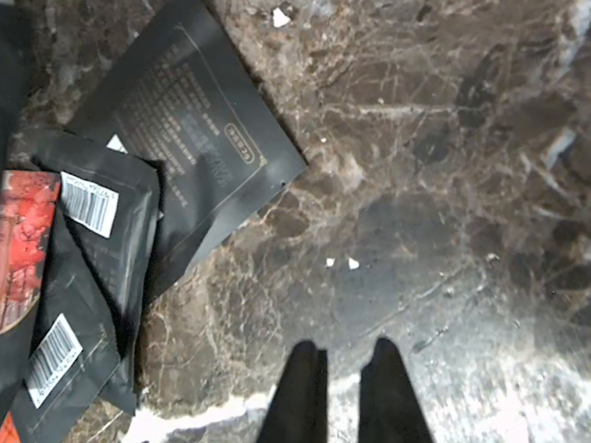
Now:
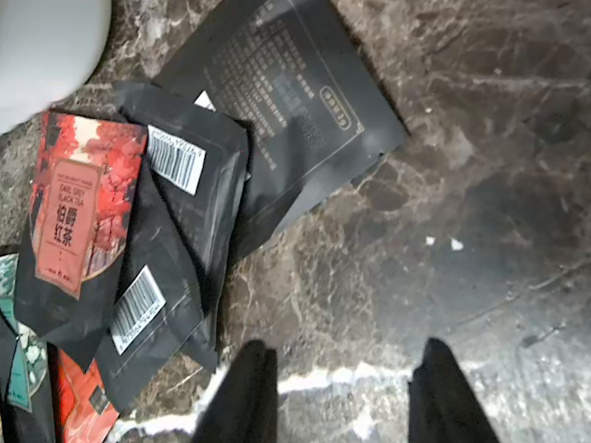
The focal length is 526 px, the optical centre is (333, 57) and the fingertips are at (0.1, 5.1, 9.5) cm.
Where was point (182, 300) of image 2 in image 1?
[98, 345]
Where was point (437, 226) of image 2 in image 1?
[335, 248]
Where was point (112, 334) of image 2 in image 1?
[28, 387]
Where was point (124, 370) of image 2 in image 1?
[42, 424]
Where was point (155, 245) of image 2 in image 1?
[70, 292]
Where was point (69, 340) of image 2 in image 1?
out of view
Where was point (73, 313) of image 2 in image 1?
out of view
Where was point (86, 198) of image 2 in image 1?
out of view
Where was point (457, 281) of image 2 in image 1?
[355, 297]
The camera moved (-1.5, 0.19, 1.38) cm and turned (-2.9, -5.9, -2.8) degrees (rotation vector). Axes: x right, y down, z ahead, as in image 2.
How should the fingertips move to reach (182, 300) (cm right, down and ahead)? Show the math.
In image 1: (98, 345)
Lens distortion: small
With the camera's turn undone = (98, 345) rotated by (2.9, 5.9, 2.8) degrees = (153, 291)
Shift in x = 153 − 182 = -29 px
Pixels from centre = 153 − 333 = -180 px
Depth = (focal length × move right − pixels from centre × move ahead) / shift = (526 × (-1.5) − (-180) × 1.38) / (-29) = (-789 − (-248.4)) / (-29) = -540.6 / (-29) = 18.6 cm
Right of the camera ≈ -5.4 cm
Down from the camera ≈ 8.0 cm
Offset = (right, down, depth) − fingertips = (-5.4, 8.0, 18.6) − (0.1, 5.1, 9.5) = (-5.5, 2.9, 9.1) cm
Would closing now pinch that exact spot? no
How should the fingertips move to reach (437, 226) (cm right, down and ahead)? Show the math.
In image 1: (335, 248)
Lens distortion: small
With the camera's turn undone = (335, 248) rotated by (2.9, 5.9, 2.8) degrees = (380, 220)
Shift in x = 380 − 437 = -57 px
Pixels from centre = 380 − 333 = 47 px
Depth = (focal length × move right − pixels from centre × move ahead) / shift = (526 × (-1.5) − 47 × 1.38) / (-57) = (-789 − 64.86) / (-57) = -853.86 / (-57) = 15.0 cm
Right of the camera ≈ 2.9 cm
Down from the camera ≈ 4.5 cm
Offset = (right, down, depth) − fingertips = (2.9, 4.5, 15.0) − (0.1, 5.1, 9.5) = (2.8, -0.6, 5.5) cm
Would closing now pinch that exact spot? no
